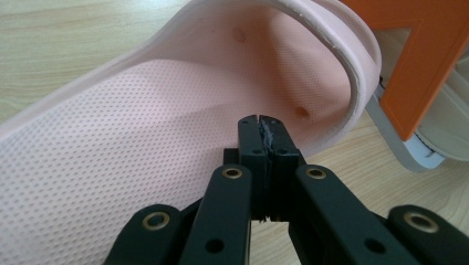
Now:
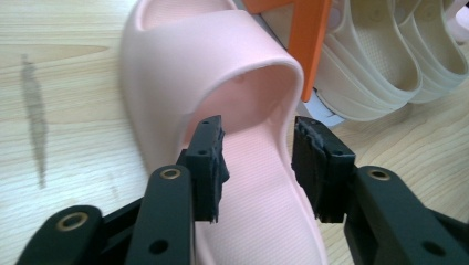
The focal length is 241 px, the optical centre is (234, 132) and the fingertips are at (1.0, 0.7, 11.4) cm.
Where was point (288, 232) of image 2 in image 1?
out of view
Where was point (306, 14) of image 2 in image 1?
[432, 47]
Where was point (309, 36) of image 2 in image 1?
[430, 73]
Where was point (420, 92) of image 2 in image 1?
out of view
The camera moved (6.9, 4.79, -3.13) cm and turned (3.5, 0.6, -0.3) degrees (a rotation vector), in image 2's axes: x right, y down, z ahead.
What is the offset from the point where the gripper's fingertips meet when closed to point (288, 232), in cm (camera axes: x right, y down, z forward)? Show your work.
Match in image 1: out of view, so can't triangulate
Estimated depth ≈ 14.1 cm
Right of the camera = (x - centre x) × depth / focal length = (288 - 234) × 14.1 / 241 = 3.2 cm
Down from the camera = (y - centre y) × depth / focal length = (232 - 132) × 14.1 / 241 = 5.9 cm
Offset = (right, down, depth) - fingertips = (3.2, 5.9, 14.1) - (1.0, 0.7, 11.4) = (2.2, 5.2, 2.7) cm
Between the fingers? no
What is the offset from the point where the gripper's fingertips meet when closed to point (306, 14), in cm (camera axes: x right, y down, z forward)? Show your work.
Match in image 1: (432, 47)
Lens distortion: small
With the camera's turn undone = (432, 47) rotated by (-3.5, -0.6, 0.3) degrees = (424, 65)
Parallax in x = 424 - 306 = 118 px
Pixels from centre = 424 - 234 = 190 px
Depth = (focal length × move right - pixels from centre × move ahead) / parallax = (241 × 6.9 - 190 × (-3.13)) / 118 = (1662.9 - (-594.7)) / 118 = 2257.6 / 118 = 19.1 cm
Right of the camera = (x - centre x) × depth / focal length = (306 - 234) × 19.1 / 241 = 5.7 cm
Down from the camera = (y - centre y) × depth / focal length = (14 - 132) × 19.1 / 241 = -9.4 cm
Offset = (right, down, depth) - fingertips = (5.7, -9.4, 19.1) - (1.0, 0.7, 11.4) = (4.7, -10.1, 7.7) cm
Between the fingers? no
